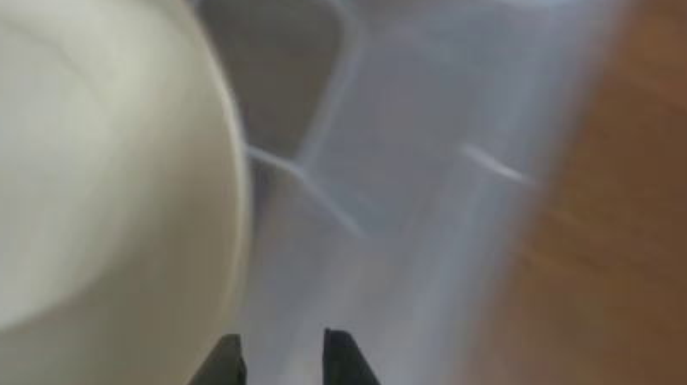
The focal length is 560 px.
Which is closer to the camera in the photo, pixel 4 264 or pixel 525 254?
pixel 4 264

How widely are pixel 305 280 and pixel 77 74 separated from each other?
0.423ft

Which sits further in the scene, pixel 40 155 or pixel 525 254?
pixel 525 254

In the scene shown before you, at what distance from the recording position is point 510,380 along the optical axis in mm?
278

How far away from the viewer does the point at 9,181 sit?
18.8cm

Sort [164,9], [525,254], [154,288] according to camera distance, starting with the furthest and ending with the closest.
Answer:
[525,254]
[154,288]
[164,9]

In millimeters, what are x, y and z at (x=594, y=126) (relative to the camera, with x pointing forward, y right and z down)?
(274, 116, -31)

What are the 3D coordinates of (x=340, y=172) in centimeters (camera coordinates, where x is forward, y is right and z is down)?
(24.7, -0.2, -0.9)

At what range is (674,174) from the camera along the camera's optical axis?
287 millimetres

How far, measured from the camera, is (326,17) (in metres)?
0.24

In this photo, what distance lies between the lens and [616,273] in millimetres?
285

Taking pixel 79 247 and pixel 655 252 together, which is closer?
pixel 79 247

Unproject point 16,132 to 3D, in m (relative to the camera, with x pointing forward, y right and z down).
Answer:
(0.185, -0.118, -0.022)

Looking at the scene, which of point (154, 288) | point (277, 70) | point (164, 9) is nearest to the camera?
point (164, 9)

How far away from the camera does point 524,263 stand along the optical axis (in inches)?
10.74

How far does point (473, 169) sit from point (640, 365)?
131 mm

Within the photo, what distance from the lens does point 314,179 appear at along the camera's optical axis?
0.24m

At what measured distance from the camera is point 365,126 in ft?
0.81

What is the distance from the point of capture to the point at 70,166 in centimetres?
19.0

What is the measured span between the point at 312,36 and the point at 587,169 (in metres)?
0.14

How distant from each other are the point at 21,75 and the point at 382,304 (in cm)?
17.7

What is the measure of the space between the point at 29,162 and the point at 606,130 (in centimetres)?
25.3

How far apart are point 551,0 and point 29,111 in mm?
229
